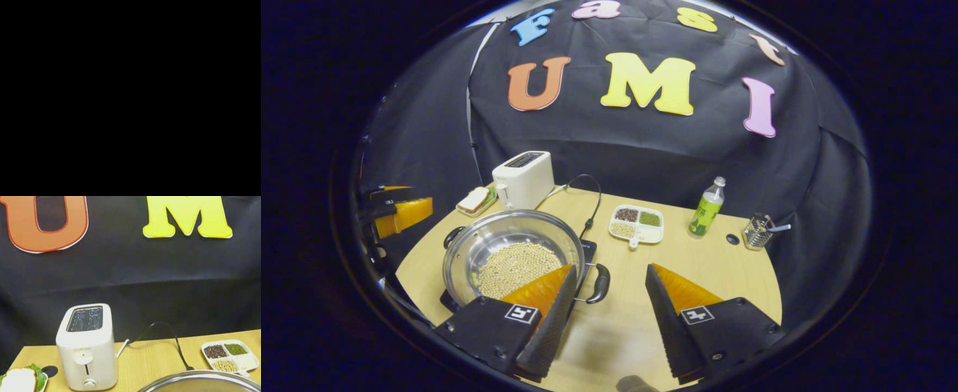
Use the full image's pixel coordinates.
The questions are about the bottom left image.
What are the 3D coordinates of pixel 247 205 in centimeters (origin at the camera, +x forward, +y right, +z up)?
(63.9, 45.7, 40.6)

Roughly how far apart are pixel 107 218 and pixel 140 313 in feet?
1.202

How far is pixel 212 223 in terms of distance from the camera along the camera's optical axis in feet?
2.129

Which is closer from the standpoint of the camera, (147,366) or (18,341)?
(147,366)

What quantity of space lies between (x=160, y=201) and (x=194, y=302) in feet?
1.326

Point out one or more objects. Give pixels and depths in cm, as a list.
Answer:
- sandwich (17, 388): 35.8 cm
- white toaster (87, 347): 37.3 cm

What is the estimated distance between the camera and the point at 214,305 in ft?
2.372

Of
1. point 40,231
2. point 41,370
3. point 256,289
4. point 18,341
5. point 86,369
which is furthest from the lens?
point 256,289

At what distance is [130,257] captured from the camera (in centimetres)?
63.8

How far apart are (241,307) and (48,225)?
770 mm

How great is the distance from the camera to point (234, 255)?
0.685m

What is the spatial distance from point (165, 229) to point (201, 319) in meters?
0.385

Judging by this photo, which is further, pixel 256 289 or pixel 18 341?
pixel 256 289

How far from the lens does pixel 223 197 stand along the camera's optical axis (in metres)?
0.625

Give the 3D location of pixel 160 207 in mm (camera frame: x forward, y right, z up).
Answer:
(611, 104, 320)

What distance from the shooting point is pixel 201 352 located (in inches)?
22.23

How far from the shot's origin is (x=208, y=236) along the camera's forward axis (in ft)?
2.161

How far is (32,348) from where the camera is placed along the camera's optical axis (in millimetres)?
595
